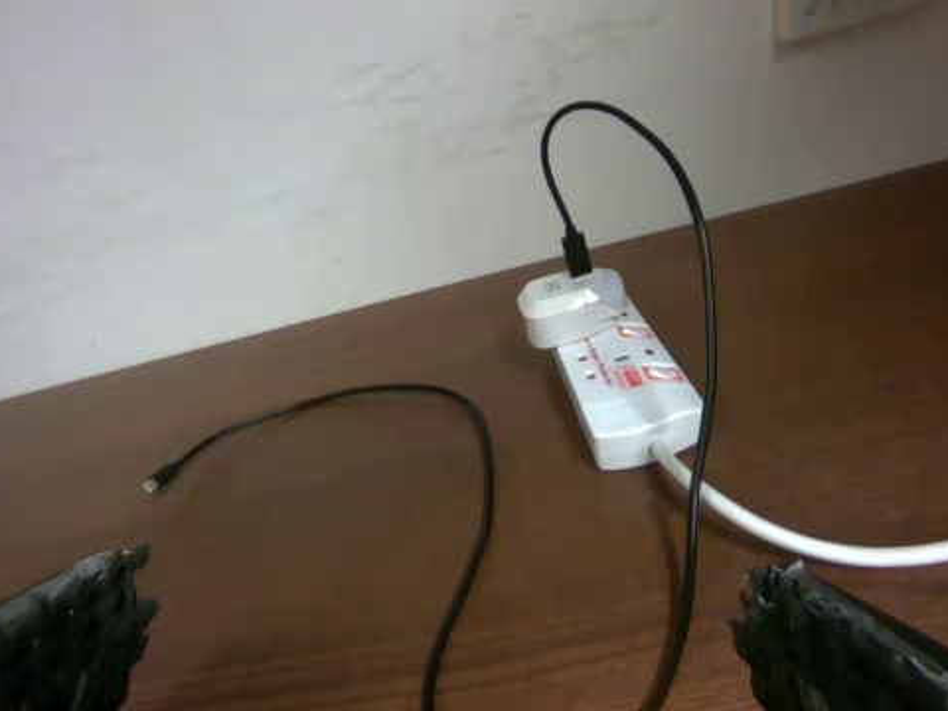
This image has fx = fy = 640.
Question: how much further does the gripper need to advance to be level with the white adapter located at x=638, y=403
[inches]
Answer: 9.5 in.

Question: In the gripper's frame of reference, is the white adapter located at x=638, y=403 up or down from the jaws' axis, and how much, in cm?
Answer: 10.1 cm down.

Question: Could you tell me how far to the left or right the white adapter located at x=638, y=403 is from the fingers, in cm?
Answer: 10.5 cm right.

